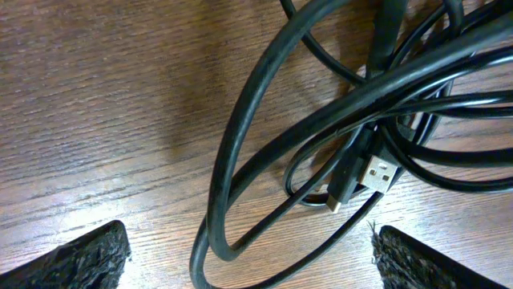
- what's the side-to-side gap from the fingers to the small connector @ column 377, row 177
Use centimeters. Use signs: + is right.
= +5.2
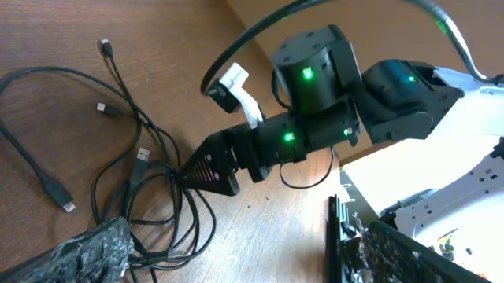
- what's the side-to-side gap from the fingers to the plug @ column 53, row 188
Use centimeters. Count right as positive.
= -17.0
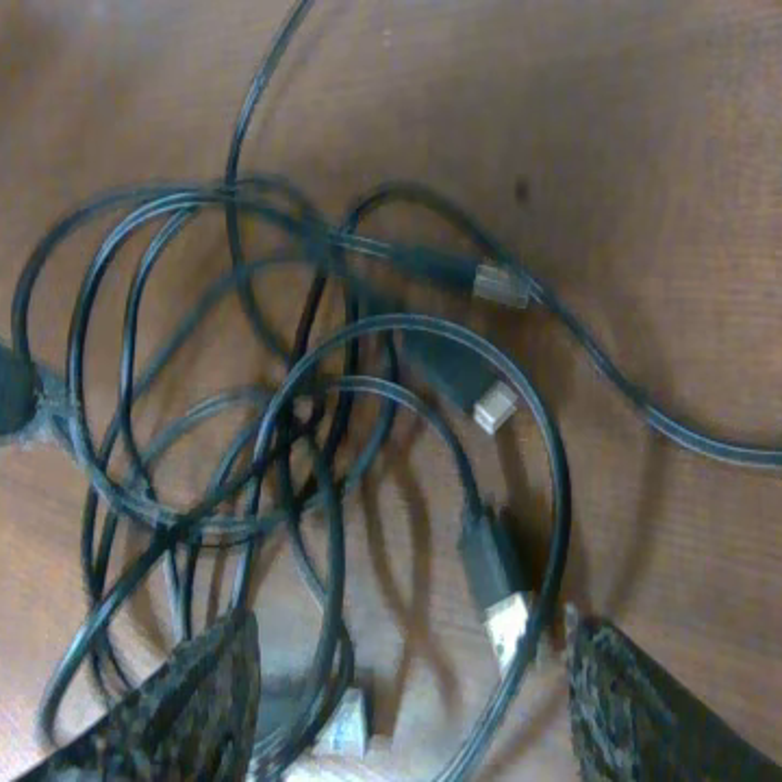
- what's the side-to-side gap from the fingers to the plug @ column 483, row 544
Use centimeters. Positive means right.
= +1.3
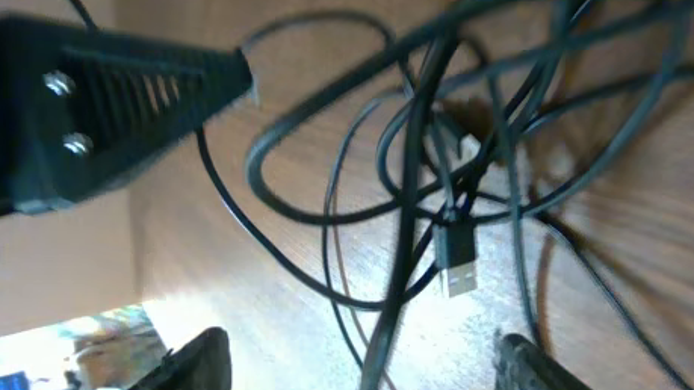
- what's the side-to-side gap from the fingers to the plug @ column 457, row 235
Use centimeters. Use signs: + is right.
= +3.1
